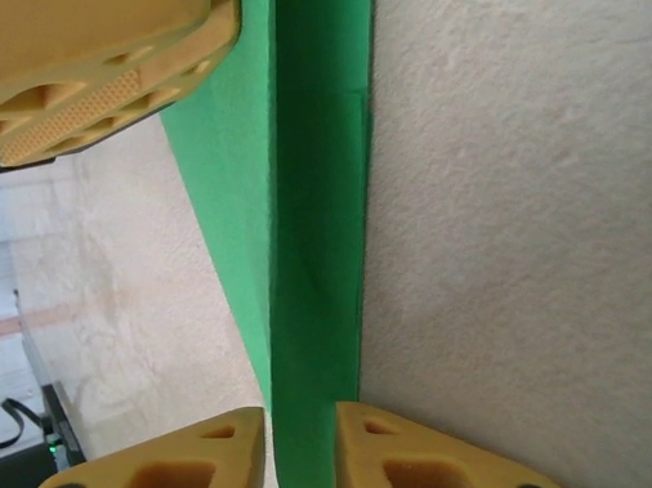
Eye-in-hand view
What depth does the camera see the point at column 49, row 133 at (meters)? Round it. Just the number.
0.09

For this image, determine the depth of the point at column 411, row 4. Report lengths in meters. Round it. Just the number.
0.07

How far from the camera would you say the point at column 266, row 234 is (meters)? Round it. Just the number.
0.10

